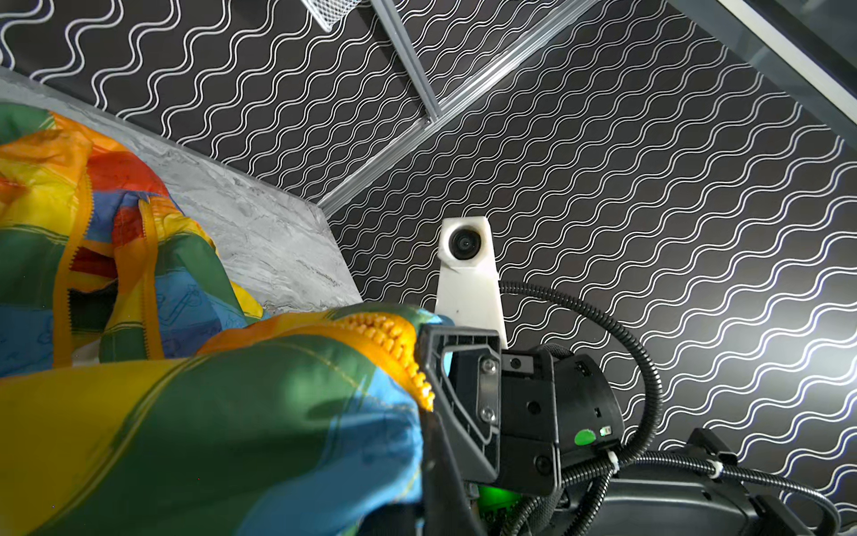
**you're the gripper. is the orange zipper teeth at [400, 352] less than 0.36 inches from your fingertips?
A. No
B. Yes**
A.

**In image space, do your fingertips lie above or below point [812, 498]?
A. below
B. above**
B.

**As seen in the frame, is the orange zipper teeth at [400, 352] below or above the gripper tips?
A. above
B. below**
A.

